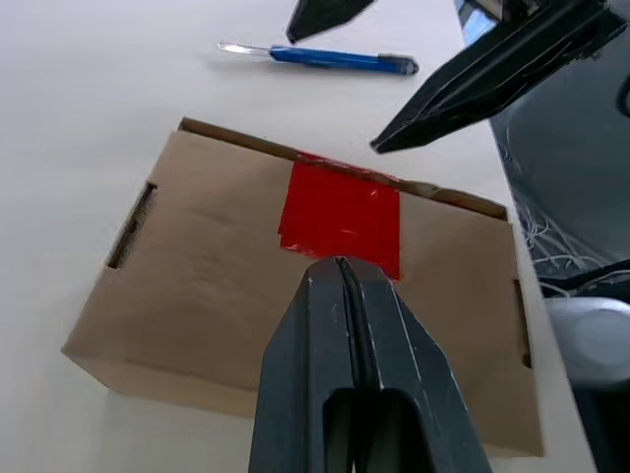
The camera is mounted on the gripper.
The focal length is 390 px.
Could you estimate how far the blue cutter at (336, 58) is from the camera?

26.1cm.

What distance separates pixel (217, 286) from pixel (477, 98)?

10.2cm.

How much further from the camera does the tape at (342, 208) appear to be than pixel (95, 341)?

3.8cm.

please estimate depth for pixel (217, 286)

11.4cm.

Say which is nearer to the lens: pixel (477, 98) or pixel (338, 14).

Pixel (477, 98).

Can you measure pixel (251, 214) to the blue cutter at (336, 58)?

17.8cm.

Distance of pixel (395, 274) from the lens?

12.9cm.

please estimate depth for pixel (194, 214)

12.5cm.

